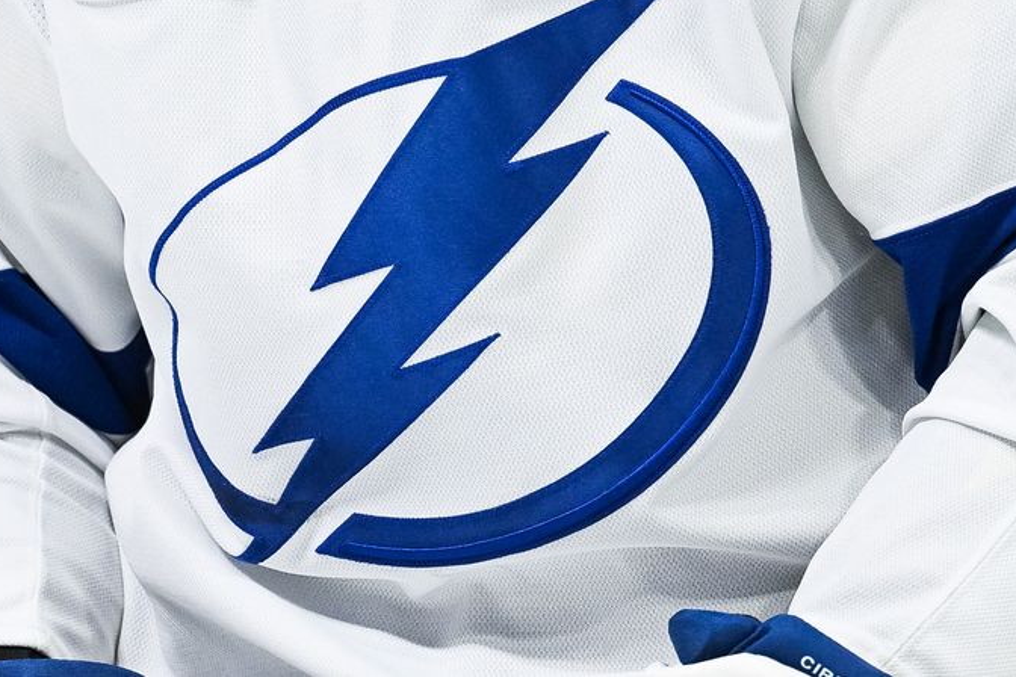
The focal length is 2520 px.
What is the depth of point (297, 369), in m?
1.16
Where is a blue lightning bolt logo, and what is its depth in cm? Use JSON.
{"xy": [446, 262], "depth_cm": 113.0}
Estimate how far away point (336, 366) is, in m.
1.15
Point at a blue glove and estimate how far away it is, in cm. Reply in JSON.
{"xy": [764, 642], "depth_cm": 106.7}
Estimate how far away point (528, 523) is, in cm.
115.3
